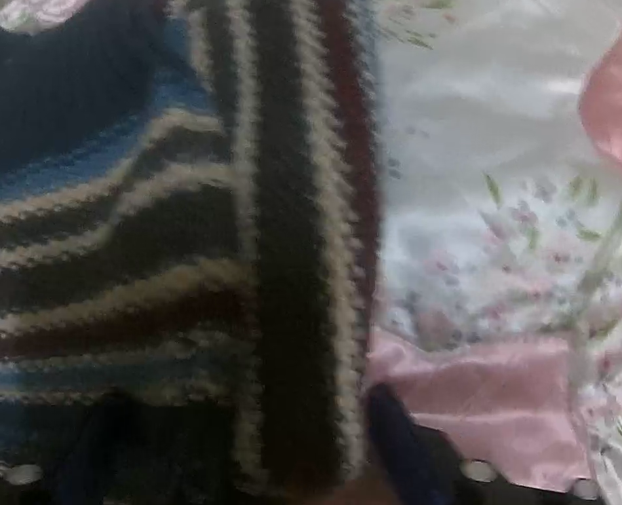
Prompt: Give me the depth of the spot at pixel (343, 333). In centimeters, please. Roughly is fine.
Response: 9 cm

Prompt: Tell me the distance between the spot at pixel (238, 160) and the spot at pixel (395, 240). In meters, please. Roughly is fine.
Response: 0.05 m

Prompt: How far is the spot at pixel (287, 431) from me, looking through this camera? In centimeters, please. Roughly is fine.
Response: 9 cm

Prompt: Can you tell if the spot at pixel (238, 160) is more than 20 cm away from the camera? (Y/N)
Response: N

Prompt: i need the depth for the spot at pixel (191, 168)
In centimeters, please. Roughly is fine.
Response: 11 cm

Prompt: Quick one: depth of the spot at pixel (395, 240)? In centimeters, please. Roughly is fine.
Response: 11 cm

